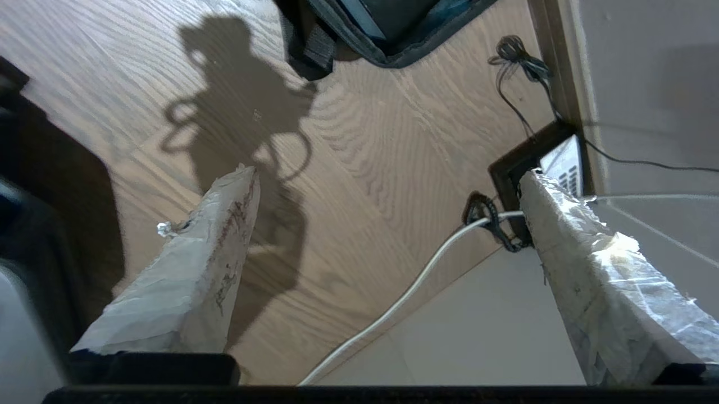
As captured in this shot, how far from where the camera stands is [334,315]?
0.753 meters

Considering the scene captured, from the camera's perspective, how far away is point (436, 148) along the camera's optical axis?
0.624 m

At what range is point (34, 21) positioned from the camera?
374 mm

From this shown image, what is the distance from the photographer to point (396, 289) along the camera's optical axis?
2.535 ft

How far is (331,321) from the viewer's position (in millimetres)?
759

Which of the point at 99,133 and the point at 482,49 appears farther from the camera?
the point at 482,49

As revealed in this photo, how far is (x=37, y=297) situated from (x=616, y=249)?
0.335 m

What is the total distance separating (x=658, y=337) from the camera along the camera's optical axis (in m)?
0.066

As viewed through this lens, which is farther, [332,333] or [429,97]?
[332,333]

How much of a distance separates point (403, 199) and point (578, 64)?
1.127 ft

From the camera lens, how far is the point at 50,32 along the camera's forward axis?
1.254 feet

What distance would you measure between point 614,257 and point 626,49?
51.7cm

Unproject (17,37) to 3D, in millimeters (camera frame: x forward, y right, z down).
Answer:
(375, -358, -173)

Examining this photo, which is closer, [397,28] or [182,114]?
[397,28]

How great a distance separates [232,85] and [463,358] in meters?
0.625

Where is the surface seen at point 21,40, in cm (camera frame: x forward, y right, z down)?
(37.7, -35.6, -17.1)

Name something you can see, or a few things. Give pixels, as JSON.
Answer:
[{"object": "white cable", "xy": [408, 296]}]

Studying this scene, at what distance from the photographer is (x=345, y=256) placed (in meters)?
0.680
